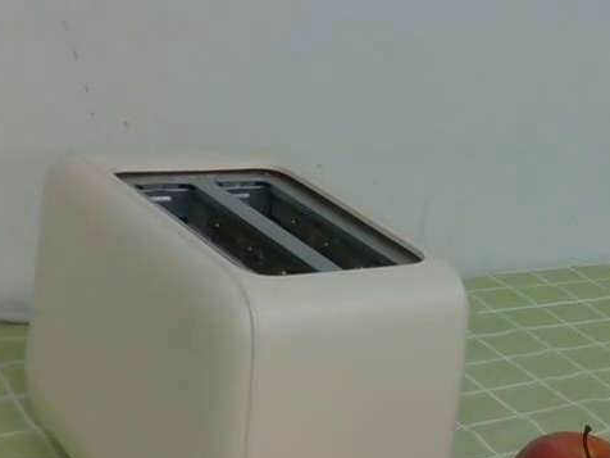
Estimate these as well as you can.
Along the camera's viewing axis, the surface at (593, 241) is 107 centimeters out.
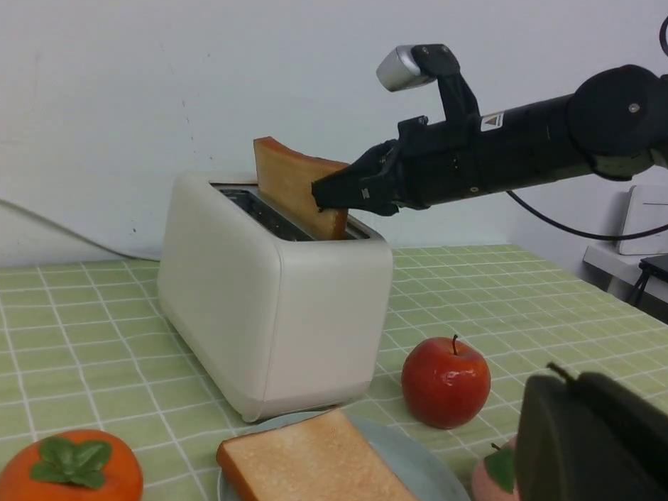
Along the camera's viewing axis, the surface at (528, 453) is 11 centimeters out.
